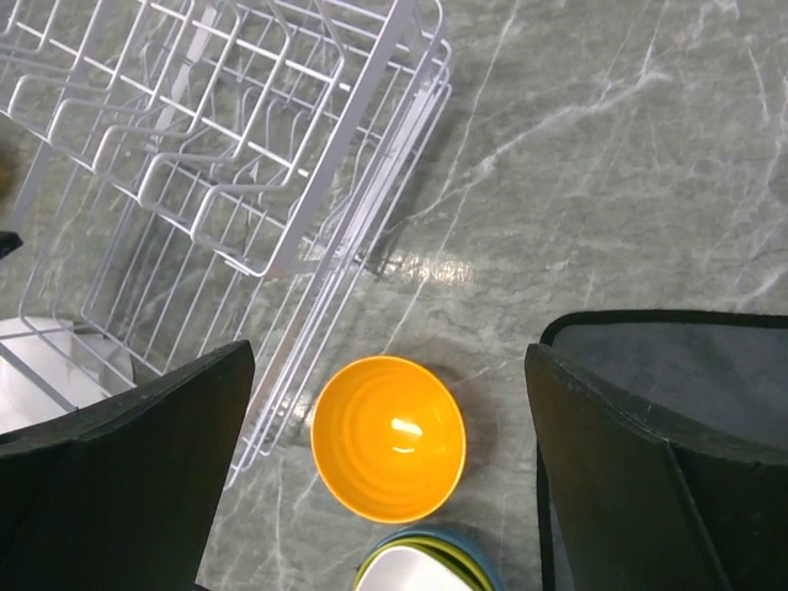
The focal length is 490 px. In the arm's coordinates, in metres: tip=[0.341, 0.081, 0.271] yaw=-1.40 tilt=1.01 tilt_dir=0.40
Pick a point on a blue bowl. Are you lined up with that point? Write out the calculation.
Blue bowl: pixel (450, 536)
Where the gripper would land if lowered straight down: (511, 344)
Error right in the picture ≈ -0.043 m
Error up in the picture ≈ -0.143 m
Picture right, in the arm's axes = (cos(yaw), sin(yaw)) = (cos(-1.40), sin(-1.40)) = (0.170, -0.985)
Picture up, in the arm's axes = (-sin(yaw), cos(yaw)) = (0.985, 0.170)
Move = error right × picture right + error up × picture up = -0.043 × (0.170, -0.985) + (-0.143) × (0.985, 0.170) = (-0.148, 0.018) m
Goal = tip + move = (0.341, 0.081) + (-0.148, 0.018) = (0.193, 0.099) m
Length of the move = √((-0.148)² + 0.018²) = 0.149 m
Lined up (within 0.02 m)? 0.149 ≥ 0.02, so no
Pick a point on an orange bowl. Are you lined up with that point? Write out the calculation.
Orange bowl: pixel (387, 425)
Where the gripper would land if lowered straight down: (511, 344)
Error right in the picture ≈ -0.103 m
Error up in the picture ≈ -0.067 m
Picture right, in the arm's axes = (cos(yaw), sin(yaw)) = (cos(-1.40), sin(-1.40)) = (0.170, -0.985)
Picture up, in the arm's axes = (-sin(yaw), cos(yaw)) = (0.985, 0.170)
Move = error right × picture right + error up × picture up = -0.103 × (0.170, -0.985) + (-0.067) × (0.985, 0.170) = (-0.084, 0.090) m
Goal = tip + move = (0.341, 0.081) + (-0.084, 0.090) = (0.257, 0.171) m
Length of the move = √((-0.084)² + 0.090²) = 0.123 m
Lined up (within 0.02 m)? 0.123 ≥ 0.02, so no
